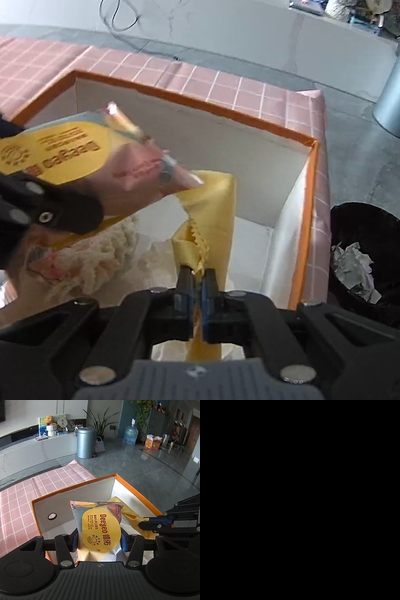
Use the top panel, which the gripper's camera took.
The depth of the thin yellow cloth at (211, 208) is 159 mm.
The surface at (166, 8) has a depth from the camera of 1338 mm.
The estimated depth of the surface at (364, 306) from the camera is 487 mm.
Seen from the camera, the surface at (290, 115) lies at a depth of 467 mm.
The surface at (196, 46) sits 1443 mm from the camera.
The surface at (188, 236) appears at a camera distance of 155 mm.
Along the camera's viewing axis, the surface at (95, 27) is 1456 mm out.
